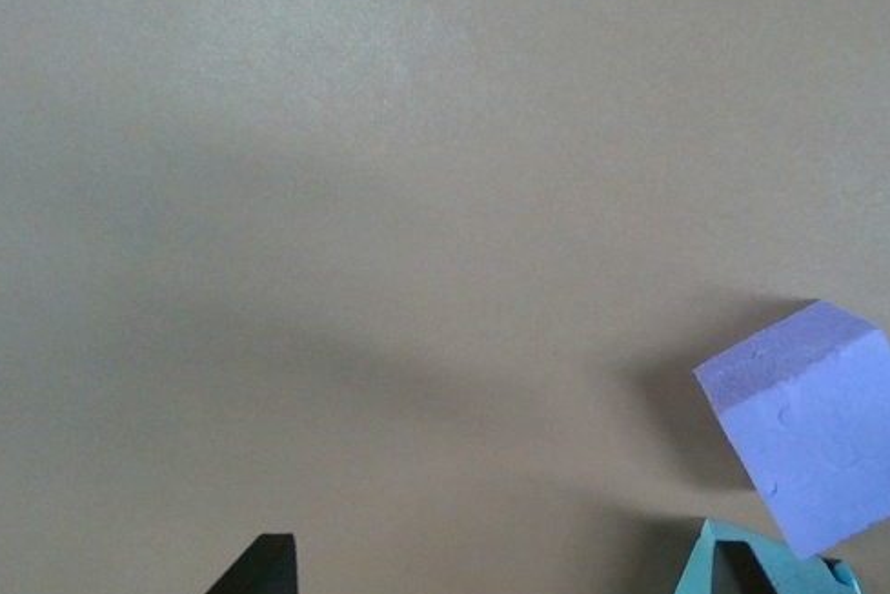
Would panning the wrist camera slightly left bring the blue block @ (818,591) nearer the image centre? No
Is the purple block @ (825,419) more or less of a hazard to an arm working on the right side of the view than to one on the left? More
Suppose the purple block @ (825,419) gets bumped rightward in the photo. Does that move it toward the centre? No
